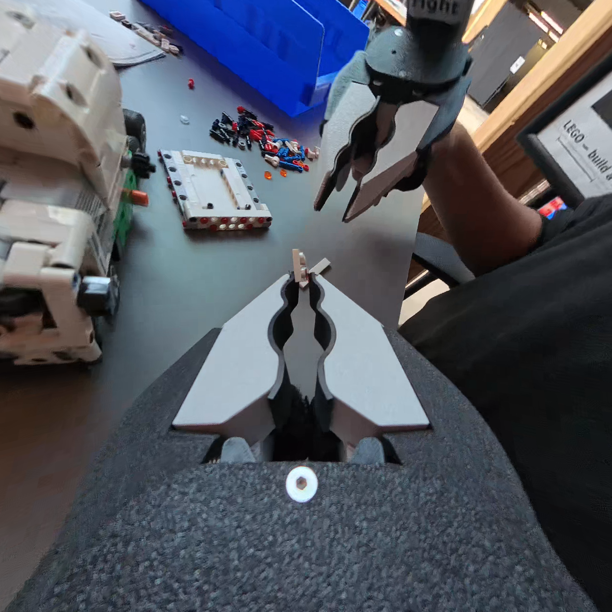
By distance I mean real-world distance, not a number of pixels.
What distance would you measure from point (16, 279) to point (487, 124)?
90.7cm

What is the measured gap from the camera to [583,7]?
3.792m

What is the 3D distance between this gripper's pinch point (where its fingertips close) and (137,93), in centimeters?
27.6

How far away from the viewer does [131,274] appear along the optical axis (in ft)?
0.545

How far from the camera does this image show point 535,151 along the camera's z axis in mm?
487

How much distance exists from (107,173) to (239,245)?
0.106 metres

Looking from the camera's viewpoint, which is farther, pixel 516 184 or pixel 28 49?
pixel 516 184

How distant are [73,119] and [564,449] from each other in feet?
0.954

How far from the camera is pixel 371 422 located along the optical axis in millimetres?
65

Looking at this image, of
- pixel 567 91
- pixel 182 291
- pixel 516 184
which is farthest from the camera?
pixel 516 184

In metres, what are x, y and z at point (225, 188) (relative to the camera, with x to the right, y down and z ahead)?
(-0.075, -0.109, 0.239)

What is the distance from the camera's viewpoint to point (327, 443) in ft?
0.536

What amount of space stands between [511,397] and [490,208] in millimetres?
223

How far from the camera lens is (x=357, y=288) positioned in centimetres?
25.4

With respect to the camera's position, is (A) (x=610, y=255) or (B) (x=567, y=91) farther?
(B) (x=567, y=91)

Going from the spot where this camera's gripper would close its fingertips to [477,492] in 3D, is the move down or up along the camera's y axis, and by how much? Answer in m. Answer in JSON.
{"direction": "down", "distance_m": 0.052}

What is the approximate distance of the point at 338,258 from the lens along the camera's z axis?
0.865 feet

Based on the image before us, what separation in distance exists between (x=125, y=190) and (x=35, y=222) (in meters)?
0.081

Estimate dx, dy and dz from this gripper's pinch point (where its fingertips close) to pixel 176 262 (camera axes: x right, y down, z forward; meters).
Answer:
(-0.093, -0.017, 0.031)

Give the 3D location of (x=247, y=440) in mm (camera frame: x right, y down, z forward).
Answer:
(-15, 35, 68)

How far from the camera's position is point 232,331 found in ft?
0.308

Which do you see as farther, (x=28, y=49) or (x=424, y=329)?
(x=424, y=329)

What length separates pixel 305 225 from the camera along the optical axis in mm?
267

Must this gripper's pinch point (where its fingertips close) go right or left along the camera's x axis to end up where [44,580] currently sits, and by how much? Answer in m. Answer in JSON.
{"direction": "left", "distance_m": 0.042}

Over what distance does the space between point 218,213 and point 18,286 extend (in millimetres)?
142

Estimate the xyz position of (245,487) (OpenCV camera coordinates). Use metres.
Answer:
(-0.012, 0.035, 0.049)

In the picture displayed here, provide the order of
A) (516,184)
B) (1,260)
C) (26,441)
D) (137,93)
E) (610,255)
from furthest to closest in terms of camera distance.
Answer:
(516,184) > (137,93) > (610,255) > (26,441) > (1,260)
